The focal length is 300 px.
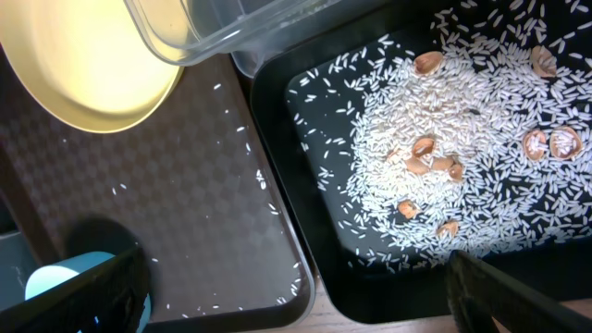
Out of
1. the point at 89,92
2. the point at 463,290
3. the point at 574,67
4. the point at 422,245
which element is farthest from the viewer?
the point at 89,92

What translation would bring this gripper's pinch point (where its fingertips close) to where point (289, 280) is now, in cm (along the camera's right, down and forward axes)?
(-0.3, 6.4, 16.1)

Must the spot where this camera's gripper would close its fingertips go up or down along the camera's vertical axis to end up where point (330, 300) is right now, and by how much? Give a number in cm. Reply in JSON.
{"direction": "down", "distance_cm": 5.7}

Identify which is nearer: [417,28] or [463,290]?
[463,290]

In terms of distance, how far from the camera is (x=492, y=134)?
0.187 m

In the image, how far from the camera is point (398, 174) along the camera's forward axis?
0.209 metres

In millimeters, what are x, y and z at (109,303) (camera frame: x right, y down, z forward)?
(-47, 35, 76)

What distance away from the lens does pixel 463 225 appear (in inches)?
8.11

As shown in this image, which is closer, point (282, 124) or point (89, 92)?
point (282, 124)

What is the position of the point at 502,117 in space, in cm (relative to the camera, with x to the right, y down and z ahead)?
(12.9, -3.0, 18.3)

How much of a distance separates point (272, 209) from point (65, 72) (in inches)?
8.62

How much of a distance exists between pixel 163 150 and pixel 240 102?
8.6 cm

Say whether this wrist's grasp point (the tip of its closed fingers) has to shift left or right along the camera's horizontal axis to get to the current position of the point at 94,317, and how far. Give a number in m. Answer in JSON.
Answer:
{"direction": "left", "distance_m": 0.047}

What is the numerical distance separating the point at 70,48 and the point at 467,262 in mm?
321

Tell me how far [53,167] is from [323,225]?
27.8 cm

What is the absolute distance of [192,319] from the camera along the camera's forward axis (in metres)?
0.300

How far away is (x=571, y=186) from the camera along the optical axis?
18.3 centimetres

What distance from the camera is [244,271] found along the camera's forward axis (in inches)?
10.50

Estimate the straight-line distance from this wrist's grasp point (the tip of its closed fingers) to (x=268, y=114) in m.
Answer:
0.126

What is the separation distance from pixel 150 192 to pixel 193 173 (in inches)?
2.08

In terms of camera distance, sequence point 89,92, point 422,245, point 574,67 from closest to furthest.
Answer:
point 574,67 < point 422,245 < point 89,92

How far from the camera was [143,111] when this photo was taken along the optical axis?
0.247m

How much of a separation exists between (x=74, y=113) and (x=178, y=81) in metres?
0.106

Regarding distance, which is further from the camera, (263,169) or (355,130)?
(263,169)

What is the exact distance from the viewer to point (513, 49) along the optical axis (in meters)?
0.174

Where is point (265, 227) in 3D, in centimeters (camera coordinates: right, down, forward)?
(-2.3, 5.1, 24.9)

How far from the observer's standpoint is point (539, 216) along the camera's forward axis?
19.2 cm
